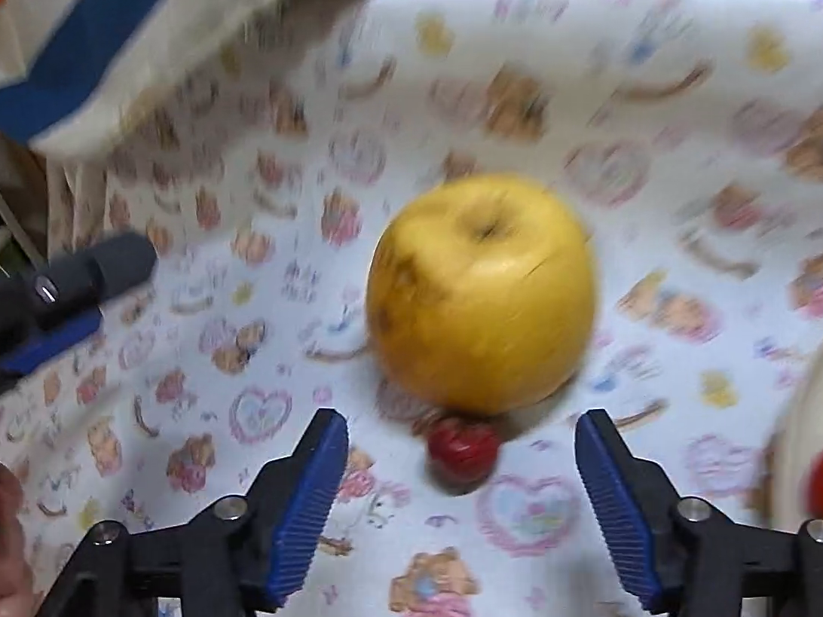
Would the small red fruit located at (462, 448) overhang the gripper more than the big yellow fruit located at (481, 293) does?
No
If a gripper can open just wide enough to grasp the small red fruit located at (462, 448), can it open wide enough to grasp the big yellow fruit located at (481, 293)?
No
